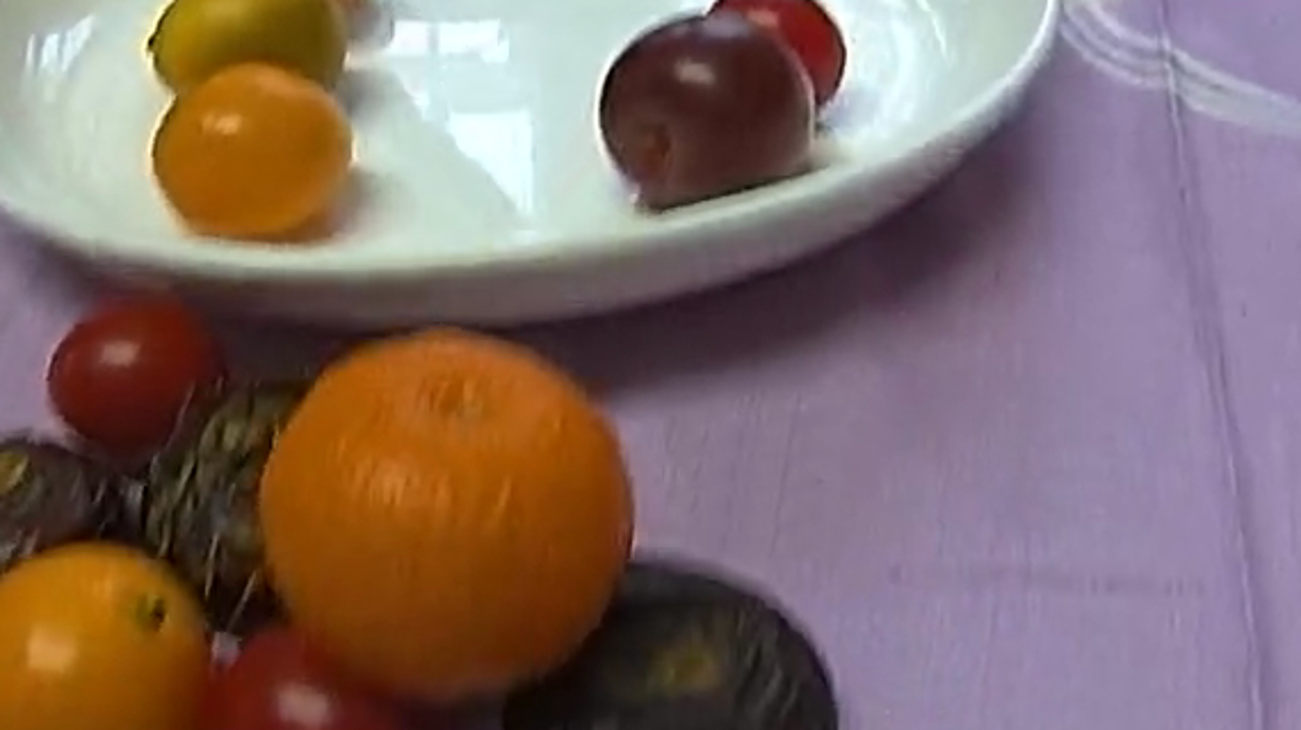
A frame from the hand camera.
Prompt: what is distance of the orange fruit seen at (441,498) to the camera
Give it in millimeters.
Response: 160 mm.

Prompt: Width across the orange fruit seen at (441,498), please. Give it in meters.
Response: 0.045 m.

